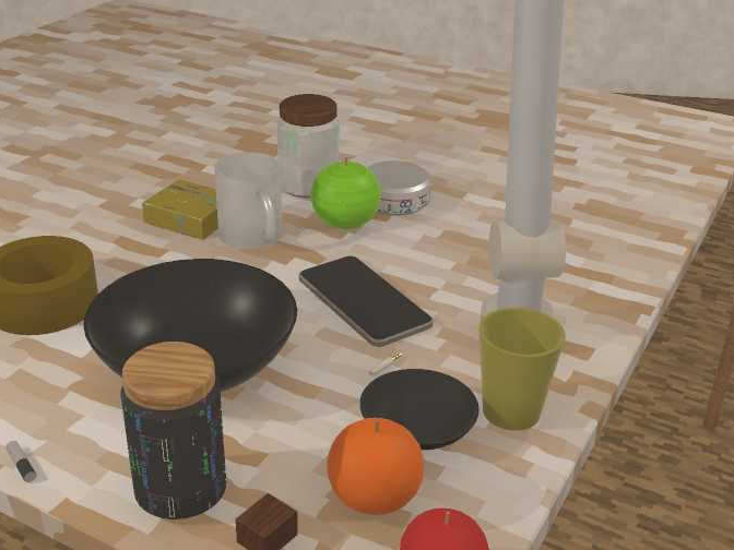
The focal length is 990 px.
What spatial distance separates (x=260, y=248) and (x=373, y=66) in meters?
0.606

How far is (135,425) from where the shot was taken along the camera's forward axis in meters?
0.697

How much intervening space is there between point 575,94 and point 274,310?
30.40 inches

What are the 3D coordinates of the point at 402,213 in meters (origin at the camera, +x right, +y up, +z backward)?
(0.042, 0.073, -1.162)

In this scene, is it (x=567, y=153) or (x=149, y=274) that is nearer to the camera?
(x=149, y=274)

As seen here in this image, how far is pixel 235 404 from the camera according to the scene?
0.863 meters

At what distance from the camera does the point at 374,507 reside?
0.727m

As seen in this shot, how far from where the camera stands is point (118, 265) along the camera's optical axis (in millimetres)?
1056

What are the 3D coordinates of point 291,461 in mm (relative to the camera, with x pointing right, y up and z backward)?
(-62, -152, -804)

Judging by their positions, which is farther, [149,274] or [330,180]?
[330,180]

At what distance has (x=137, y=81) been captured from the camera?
1.524m

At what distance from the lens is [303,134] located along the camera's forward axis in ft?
3.773

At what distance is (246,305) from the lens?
0.950 meters

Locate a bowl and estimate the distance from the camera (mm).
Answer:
(423, 405), 863 mm

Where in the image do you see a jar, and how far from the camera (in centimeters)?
[306, 140], 115.4 centimeters

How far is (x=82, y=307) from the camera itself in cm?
96.0

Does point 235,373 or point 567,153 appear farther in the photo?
point 567,153

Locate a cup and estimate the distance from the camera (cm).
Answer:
(518, 374), 80.3 cm

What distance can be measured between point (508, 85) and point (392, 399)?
809mm

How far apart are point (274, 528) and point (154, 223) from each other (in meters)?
0.519
